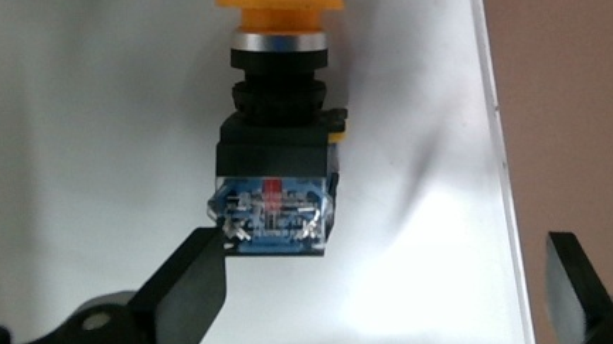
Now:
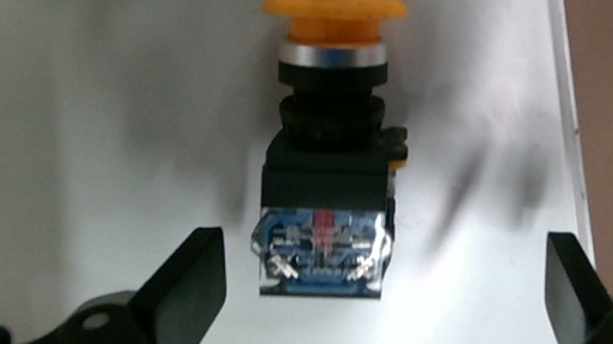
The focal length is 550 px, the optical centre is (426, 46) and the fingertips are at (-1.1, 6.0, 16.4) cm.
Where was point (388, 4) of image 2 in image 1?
out of view
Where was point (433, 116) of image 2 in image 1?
[372, 100]
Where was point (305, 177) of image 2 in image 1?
[254, 149]
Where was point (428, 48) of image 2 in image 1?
[365, 40]
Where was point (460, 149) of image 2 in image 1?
[397, 128]
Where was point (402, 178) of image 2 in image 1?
[344, 154]
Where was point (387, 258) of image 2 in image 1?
[330, 221]
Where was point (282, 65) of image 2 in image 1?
[233, 52]
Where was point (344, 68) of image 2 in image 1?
[288, 52]
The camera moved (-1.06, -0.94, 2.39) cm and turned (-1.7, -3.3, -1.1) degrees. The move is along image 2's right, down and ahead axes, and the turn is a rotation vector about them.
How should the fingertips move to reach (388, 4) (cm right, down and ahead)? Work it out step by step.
In image 1: out of view, so can't triangulate
Estimated depth ≈ 15.5 cm
Right of the camera = (x − centre x) × depth ÷ focal length = (388 − 426) × 15.5 ÷ 550 = -1.1 cm
Down from the camera = (y − centre y) × depth ÷ focal length = (4 − 46) × 15.5 ÷ 550 = -1.2 cm
From the fingertips = (right, down, depth) − fingertips = (-1.1, -1.2, 15.5) − (-1.1, 6.0, 16.4) = (0.0, -7.2, -0.9) cm
Between the fingers? no
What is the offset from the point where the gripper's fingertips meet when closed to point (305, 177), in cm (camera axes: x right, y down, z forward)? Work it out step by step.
In image 1: (254, 149)
Lens distortion: small
Corrected for the turn = (254, 149) rotated by (1.7, 3.3, 1.1) degrees = (287, 128)
Parallax in y = 128 − 177 = -49 px
Pixels from centre = 128 − 46 = 82 px
Depth = (focal length × move down − pixels from centre × move ahead) ÷ parallax = (550 × (-0.94) − 82 × 2.39) ÷ (-49) = (-517 − 195.98) ÷ (-49) = -712.98 ÷ (-49) = 14.6 cm
Right of the camera = (x − centre x) × depth ÷ focal length = (305 − 426) × 14.6 ÷ 550 = -3.2 cm
Down from the camera = (y − centre y) × depth ÷ focal length = (177 − 46) × 14.6 ÷ 550 = 3.5 cm
From the fingertips = (right, down, depth) − fingertips = (-3.2, 3.5, 14.6) − (-1.1, 6.0, 16.4) = (-2.1, -2.5, -1.8) cm
Between the fingers? no
